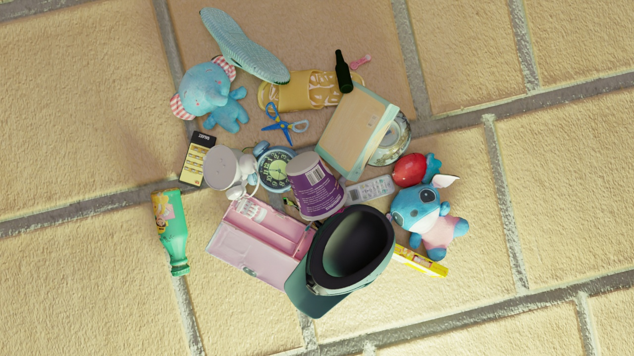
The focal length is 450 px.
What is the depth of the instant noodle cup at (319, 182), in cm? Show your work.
Edge pixels: (305, 152), (327, 217)
Physical size ≈ 15.8 cm
Apparent size = sqrt((327 - 305)^2 + (217 - 152)^2) = 69 px
Depth = focal length * physical size / apparent size = 450 * 15.8 / 69 = 103.0 cm
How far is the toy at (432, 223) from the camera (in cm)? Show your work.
Edge pixels: (436, 174), (435, 261)
Physical size ≈ 21.2 cm
Apparent size = sqrt((436 - 435)^2 + (261 - 174)^2) = 87 px
Depth = focal length * physical size / apparent size = 450 * 21.2 / 87 = 109.7 cm
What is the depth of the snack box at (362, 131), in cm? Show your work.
Edge pixels: (378, 94), (333, 168)
Physical size ≈ 19.8 cm
Apparent size = sqrt((378 - 333)^2 + (168 - 94)^2) = 87 px
Depth = focal length * physical size / apparent size = 450 * 19.8 / 87 = 102.4 cm
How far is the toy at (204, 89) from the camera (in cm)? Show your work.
Edge pixels: (171, 97), (245, 97)
Physical size ≈ 17.1 cm
Apparent size = 245 - 171 = 74 px
Depth = focal length * physical size / apparent size = 450 * 17.1 / 74 = 104.0 cm
